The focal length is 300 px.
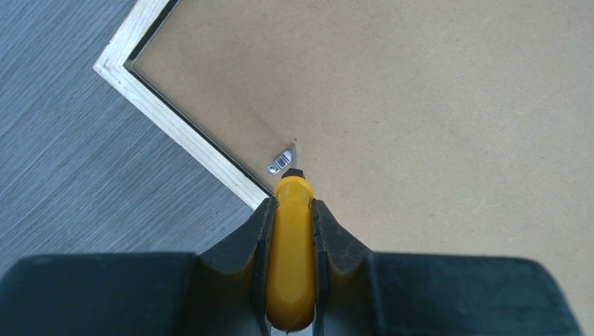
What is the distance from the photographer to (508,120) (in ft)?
0.66

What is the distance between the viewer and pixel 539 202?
212 mm

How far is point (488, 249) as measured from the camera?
219mm

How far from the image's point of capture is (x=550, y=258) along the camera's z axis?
0.22 meters

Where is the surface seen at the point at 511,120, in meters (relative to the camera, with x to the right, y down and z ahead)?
(0.143, -0.033, 0.200)

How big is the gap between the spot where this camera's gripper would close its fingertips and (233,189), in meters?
0.08

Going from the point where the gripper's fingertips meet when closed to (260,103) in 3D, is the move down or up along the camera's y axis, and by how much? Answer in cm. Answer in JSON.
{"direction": "up", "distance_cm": 6.3}

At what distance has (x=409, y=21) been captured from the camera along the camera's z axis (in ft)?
0.62

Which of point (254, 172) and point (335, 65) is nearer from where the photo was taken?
point (335, 65)

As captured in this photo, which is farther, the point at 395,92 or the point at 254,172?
the point at 254,172

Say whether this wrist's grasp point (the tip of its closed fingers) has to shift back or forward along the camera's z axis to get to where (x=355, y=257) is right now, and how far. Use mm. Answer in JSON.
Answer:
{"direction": "back", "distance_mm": 71}

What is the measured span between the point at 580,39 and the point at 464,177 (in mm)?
107

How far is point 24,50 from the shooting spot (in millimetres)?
210

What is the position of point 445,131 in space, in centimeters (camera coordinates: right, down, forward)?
(10.1, -2.6, 20.4)

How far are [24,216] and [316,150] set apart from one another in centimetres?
23.9

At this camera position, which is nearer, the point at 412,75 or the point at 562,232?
the point at 412,75

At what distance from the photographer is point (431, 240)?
222 millimetres

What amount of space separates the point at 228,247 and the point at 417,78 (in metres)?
0.17

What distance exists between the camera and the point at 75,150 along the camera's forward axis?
22.5 centimetres

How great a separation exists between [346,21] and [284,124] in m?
0.08

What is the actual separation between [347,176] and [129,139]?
0.16 m

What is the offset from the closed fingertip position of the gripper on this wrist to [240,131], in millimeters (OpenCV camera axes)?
(-37, -45, 64)

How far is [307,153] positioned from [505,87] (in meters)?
0.14

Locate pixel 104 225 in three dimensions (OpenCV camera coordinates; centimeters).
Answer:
(-15.3, 4.4, 23.9)

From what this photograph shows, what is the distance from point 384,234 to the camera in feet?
0.75
